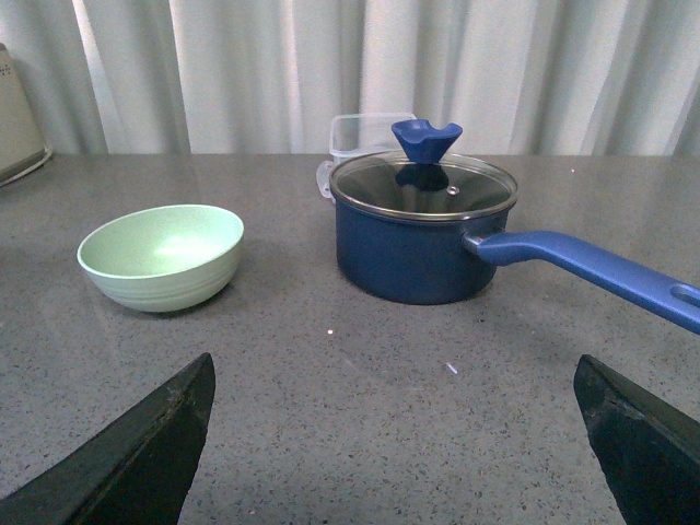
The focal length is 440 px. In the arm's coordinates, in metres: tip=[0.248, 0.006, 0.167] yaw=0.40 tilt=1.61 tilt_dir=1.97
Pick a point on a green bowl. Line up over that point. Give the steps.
Green bowl: at (156, 259)
Where the gripper would land: below the picture
Offset right in the picture ≈ -0.204 m
Offset up in the picture ≈ 0.304 m
Picture right, in the arm's axes = (cos(yaw), sin(yaw)) = (cos(0.40), sin(0.40)) = (0.921, 0.389)
Picture up, in the arm's axes = (-sin(yaw), cos(yaw)) = (-0.389, 0.921)
Move = offset right · picture right + offset up · picture up = -0.204 · (0.921, 0.389) + 0.304 · (-0.389, 0.921) = (-0.306, 0.201) m
New position = tip + move = (0.248, 0.006) + (-0.306, 0.201) = (-0.058, 0.207) m
Distance to move = √((-0.306)² + 0.201²) = 0.366 m
Lined up before the move (within 0.02 m)? 0.366 ≥ 0.02, so no
